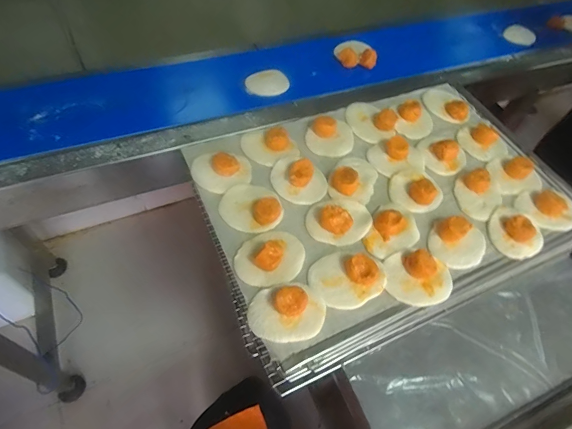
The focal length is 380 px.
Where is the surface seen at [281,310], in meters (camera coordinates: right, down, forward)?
(-0.005, 0.124, 0.489)

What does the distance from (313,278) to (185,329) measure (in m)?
0.910

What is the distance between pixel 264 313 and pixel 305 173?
23.9cm

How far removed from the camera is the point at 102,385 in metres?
1.233

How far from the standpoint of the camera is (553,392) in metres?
0.565

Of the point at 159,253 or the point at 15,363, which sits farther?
the point at 159,253

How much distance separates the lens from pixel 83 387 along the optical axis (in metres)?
1.219

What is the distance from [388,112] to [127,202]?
1.233 metres

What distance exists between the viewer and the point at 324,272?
545 mm

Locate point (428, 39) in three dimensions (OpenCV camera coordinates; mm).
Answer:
(398, -489, 1043)

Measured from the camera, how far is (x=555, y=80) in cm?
105.9

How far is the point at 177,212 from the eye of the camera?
1.583 metres

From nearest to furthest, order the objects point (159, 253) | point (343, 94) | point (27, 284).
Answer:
point (343, 94) < point (27, 284) < point (159, 253)

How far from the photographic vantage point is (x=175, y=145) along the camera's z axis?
730mm

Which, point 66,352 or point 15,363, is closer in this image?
point 15,363

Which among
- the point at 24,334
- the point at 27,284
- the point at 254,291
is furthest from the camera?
the point at 27,284

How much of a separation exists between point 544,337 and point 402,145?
40.6 centimetres

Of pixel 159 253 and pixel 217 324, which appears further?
pixel 159 253

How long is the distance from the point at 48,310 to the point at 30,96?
29.30 inches

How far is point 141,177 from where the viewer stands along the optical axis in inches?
29.34

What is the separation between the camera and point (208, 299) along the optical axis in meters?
1.338

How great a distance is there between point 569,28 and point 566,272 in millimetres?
834

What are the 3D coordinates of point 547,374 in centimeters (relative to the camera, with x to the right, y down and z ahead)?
(41.8, 25.5, 59.1)
